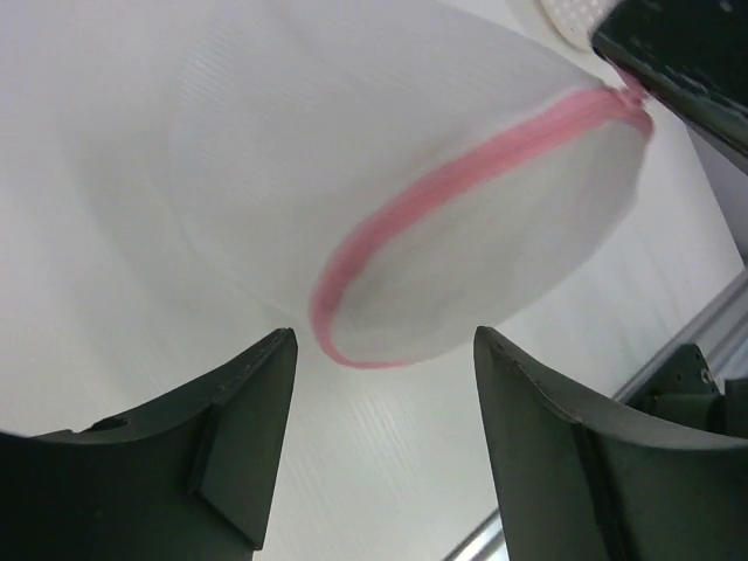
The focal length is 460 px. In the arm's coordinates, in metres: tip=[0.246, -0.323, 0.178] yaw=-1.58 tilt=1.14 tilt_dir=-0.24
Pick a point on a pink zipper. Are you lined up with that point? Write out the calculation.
Pink zipper: pixel (582, 110)
Spot straight below the gripper: (357, 344)
Offset right in the image ~ 0.033 m
Offset up in the image ~ 0.059 m
Image right, in the arm's axes = (cos(yaw), sin(yaw)) = (cos(-1.58), sin(-1.58)) = (-0.009, -1.000)
Image up, in the arm's axes = (-sin(yaw), cos(yaw)) = (1.000, -0.009)
Move = offset right * image right + offset up * image up = 0.033 * (-0.009, -1.000) + 0.059 * (1.000, -0.009) = (0.059, -0.034) m
Target = tip + move = (0.246, -0.323) + (0.059, -0.034) = (0.305, -0.357) m
Distance to move = sqrt(0.059**2 + (-0.034)**2) = 0.068 m
Lined up (within 0.02 m)? 0.068 >= 0.02, so no
